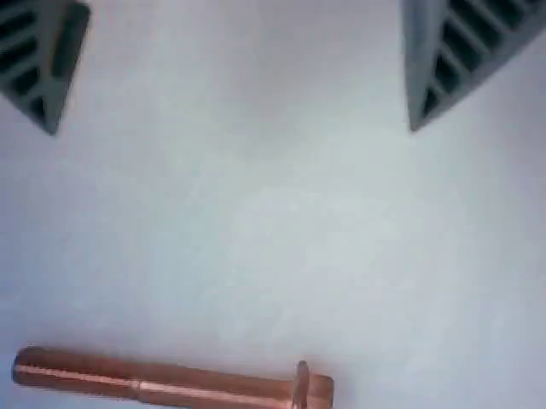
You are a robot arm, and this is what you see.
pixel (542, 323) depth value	165 millimetres
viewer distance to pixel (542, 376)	156 millimetres
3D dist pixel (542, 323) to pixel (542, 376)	22 millimetres
